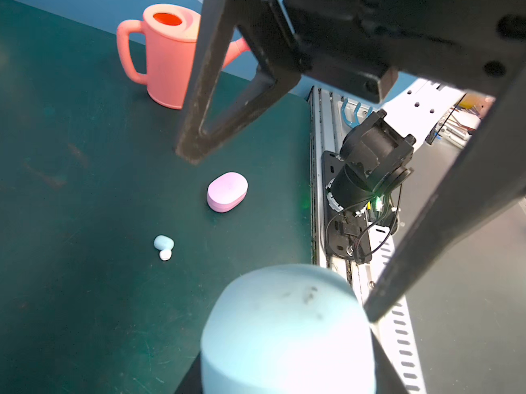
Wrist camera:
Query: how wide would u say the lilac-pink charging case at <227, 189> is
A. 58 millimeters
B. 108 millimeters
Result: A. 58 millimeters
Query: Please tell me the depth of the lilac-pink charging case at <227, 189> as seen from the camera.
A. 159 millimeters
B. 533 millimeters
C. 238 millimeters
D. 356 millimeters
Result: D. 356 millimeters
